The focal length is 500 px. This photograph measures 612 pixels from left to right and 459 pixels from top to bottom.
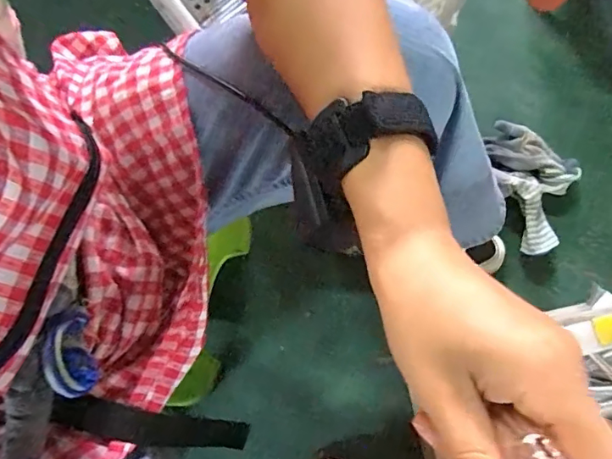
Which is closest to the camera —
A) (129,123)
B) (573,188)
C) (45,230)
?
(45,230)

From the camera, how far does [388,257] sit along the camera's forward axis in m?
0.209

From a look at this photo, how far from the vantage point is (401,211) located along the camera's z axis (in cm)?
21.7

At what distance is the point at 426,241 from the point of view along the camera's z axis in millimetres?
210

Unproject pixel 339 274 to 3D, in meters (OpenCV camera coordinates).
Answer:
(0.054, 0.069, 0.769)

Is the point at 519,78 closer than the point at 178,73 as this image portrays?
No

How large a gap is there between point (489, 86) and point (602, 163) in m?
0.226

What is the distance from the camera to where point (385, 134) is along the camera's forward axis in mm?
228

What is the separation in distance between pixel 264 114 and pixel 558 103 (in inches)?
25.90

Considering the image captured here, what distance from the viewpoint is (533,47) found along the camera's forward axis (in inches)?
32.13

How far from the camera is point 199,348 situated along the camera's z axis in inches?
16.19

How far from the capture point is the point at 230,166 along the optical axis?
39.3 centimetres

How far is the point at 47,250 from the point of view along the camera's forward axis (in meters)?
0.309

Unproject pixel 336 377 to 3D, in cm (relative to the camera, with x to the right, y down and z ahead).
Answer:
(4.9, 21.9, 74.6)

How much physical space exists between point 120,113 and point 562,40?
0.754 m

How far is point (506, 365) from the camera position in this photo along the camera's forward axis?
0.534 ft

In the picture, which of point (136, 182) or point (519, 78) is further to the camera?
point (519, 78)

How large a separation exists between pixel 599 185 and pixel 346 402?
1.736 feet

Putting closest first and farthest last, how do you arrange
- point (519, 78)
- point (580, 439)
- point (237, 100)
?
1. point (580, 439)
2. point (237, 100)
3. point (519, 78)

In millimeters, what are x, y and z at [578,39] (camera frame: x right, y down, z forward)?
(473, -331, 802)

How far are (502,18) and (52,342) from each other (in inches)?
32.48

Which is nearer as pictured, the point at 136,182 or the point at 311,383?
the point at 136,182

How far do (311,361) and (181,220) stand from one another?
15.39 inches
